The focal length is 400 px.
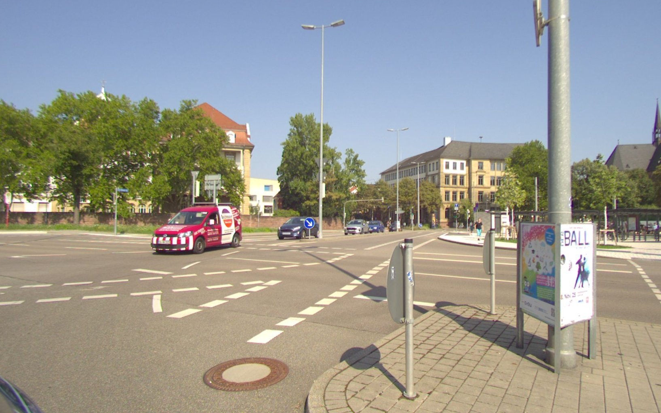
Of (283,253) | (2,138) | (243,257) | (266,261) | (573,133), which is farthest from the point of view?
(2,138)

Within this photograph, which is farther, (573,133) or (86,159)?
(86,159)

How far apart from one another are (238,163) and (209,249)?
63.1m

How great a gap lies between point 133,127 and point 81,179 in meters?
18.8

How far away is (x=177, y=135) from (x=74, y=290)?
55.1m

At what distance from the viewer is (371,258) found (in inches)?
534

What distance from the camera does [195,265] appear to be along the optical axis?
11.9 m

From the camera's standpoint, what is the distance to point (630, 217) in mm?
50132

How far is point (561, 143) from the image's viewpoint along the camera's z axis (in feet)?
11.5

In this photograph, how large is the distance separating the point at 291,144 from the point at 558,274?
69908mm

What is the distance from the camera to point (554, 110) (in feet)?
11.7

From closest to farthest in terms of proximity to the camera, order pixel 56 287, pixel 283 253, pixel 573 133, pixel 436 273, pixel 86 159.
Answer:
pixel 573 133, pixel 56 287, pixel 436 273, pixel 283 253, pixel 86 159

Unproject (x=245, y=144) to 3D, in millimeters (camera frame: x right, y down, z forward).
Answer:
(-15993, -11312, 77004)

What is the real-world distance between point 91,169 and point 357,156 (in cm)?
4652

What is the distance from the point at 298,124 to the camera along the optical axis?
79.1 metres

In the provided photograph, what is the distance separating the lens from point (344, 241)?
78.3 feet

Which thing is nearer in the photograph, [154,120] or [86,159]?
[86,159]

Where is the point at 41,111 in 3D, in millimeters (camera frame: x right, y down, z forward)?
(-37764, -12070, 53932)

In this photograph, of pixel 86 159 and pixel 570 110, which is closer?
pixel 570 110

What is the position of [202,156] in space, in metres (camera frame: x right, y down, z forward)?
(-18.59, -7.09, 59.44)

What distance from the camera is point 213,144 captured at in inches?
2335

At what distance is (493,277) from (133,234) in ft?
101

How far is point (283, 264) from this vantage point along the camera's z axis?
11791mm
